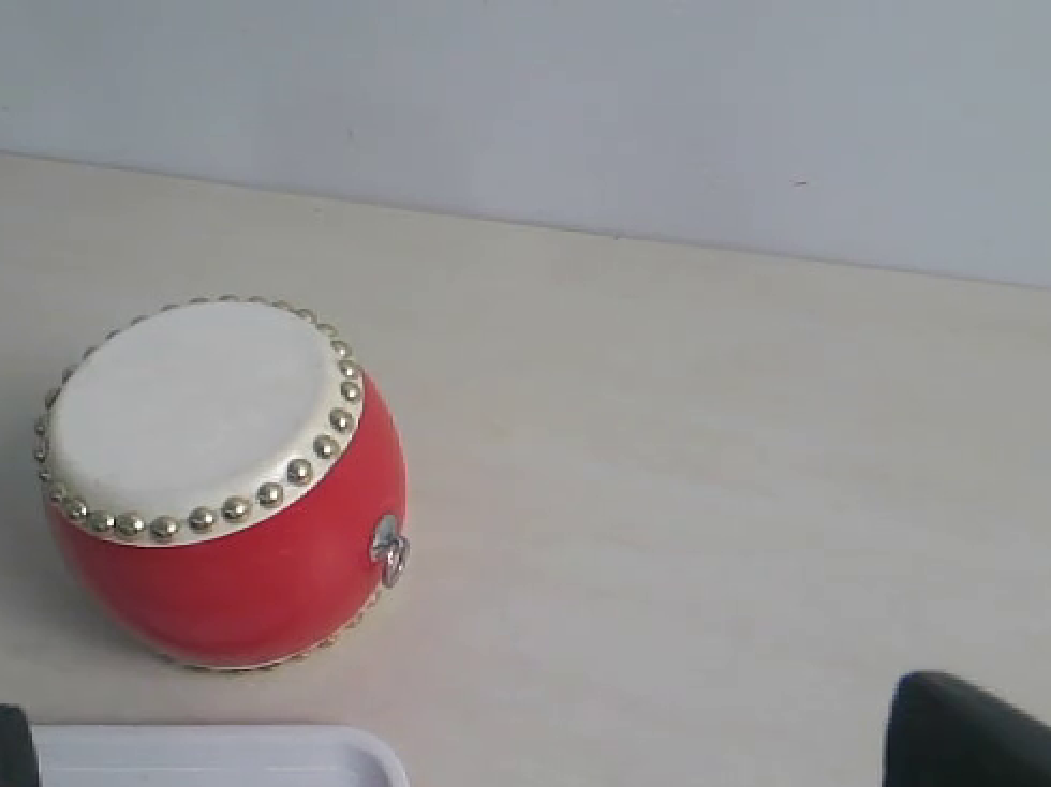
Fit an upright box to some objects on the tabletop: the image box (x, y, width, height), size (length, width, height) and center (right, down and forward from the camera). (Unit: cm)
- red drum: [36, 296, 372, 375], [12.4, 11.3, 10.8], [-11.0, 4.3, 41.6] cm

